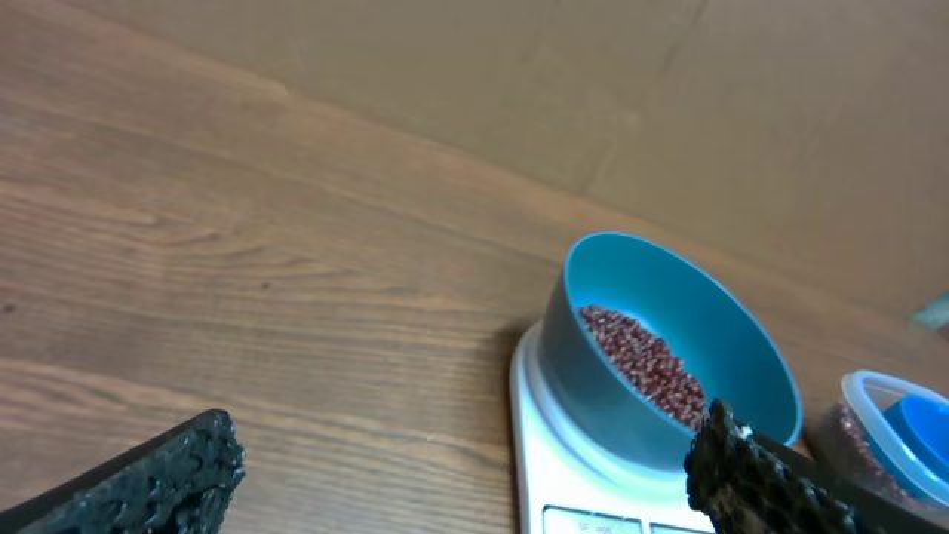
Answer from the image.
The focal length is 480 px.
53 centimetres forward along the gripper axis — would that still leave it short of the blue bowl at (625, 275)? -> No.
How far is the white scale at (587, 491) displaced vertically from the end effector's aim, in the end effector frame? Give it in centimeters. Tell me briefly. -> About 17.1 centimetres down.
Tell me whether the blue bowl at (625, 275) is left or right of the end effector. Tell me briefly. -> Right!
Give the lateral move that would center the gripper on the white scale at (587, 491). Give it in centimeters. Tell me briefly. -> Best guess: 6.6 centimetres to the right.
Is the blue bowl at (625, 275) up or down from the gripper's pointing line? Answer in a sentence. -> The gripper should go down.
